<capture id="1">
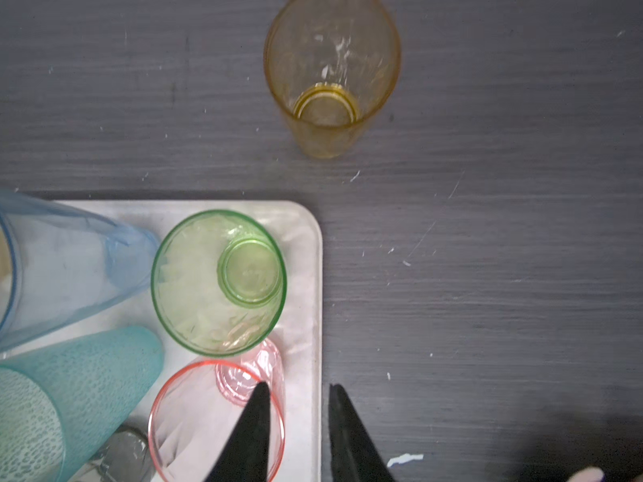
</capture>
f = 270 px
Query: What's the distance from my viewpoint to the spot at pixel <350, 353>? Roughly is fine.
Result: Approximately 253 mm
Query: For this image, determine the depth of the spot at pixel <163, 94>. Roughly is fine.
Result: Approximately 255 mm
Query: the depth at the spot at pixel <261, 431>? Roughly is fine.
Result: Approximately 83 mm
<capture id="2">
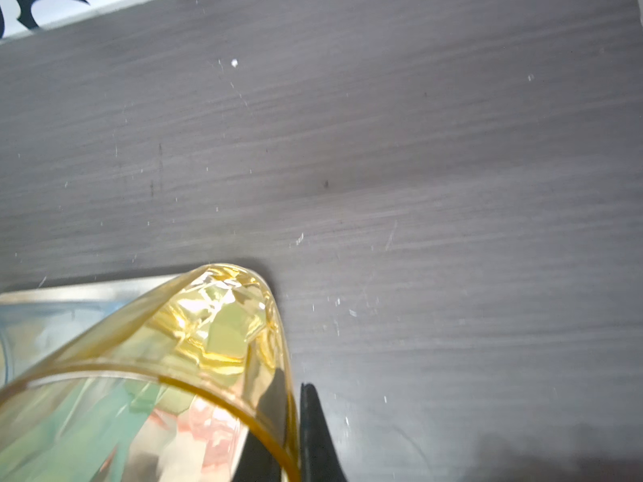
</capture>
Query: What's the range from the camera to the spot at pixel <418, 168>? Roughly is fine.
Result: Approximately 283 mm
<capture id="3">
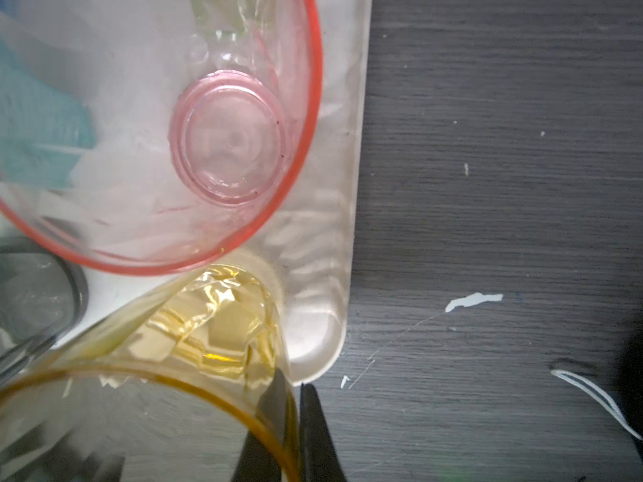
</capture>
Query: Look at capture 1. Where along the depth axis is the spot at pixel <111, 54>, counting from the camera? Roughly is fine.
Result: Approximately 255 mm
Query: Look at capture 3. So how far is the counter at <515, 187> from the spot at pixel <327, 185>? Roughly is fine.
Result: Approximately 104 mm
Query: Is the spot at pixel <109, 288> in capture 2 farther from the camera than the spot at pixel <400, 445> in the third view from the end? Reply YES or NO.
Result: YES
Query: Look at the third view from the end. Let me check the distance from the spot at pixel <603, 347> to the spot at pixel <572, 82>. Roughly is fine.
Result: Approximately 224 mm
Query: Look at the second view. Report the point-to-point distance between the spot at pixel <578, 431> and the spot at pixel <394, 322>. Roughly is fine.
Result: Approximately 170 mm
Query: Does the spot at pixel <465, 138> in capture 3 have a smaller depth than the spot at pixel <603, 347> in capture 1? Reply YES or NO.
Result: YES
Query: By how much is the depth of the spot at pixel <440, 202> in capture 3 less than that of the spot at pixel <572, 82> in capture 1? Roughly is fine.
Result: 104 mm
